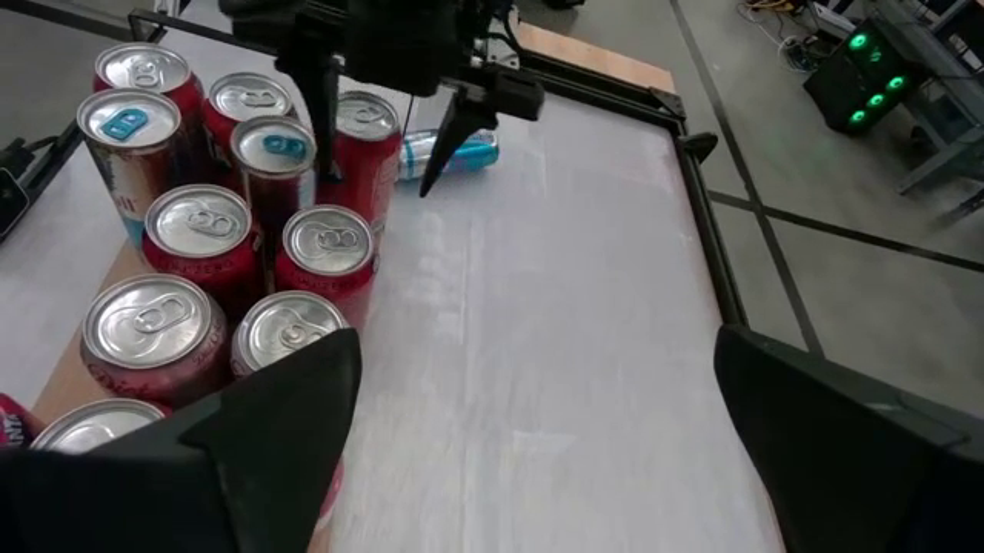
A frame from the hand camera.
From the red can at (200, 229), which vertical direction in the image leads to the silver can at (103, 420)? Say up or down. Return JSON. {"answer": "down"}
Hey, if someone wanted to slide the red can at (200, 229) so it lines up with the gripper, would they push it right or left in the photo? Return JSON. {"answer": "right"}
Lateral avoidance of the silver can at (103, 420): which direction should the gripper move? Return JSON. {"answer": "right"}
